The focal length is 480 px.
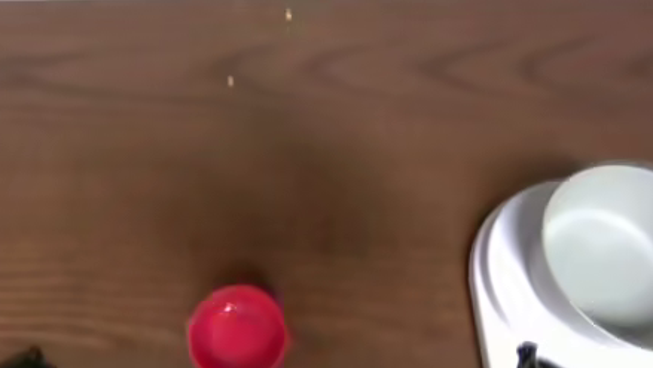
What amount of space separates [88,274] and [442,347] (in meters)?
0.26

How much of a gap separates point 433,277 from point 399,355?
0.06 meters

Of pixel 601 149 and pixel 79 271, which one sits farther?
pixel 601 149

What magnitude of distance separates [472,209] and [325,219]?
0.12 m

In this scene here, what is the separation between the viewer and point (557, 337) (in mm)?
314

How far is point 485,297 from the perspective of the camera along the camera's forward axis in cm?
33.7

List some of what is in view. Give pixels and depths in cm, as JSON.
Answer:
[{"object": "red scoop", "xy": [237, 344], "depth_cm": 32.2}]

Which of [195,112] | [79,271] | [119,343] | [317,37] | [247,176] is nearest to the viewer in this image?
[119,343]

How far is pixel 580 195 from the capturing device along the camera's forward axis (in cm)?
33.6

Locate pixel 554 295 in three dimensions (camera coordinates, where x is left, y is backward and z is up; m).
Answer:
(-0.135, -0.296, -0.067)

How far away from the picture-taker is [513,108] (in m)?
0.45

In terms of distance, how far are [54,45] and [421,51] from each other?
0.35 metres

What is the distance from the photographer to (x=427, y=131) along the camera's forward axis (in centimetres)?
43.0

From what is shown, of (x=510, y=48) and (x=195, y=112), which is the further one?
(x=510, y=48)

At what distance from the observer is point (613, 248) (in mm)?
346

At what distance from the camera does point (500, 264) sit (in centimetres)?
33.5

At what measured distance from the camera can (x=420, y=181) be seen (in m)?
0.41

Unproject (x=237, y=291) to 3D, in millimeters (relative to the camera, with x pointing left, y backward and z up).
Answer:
(60, -318, -72)
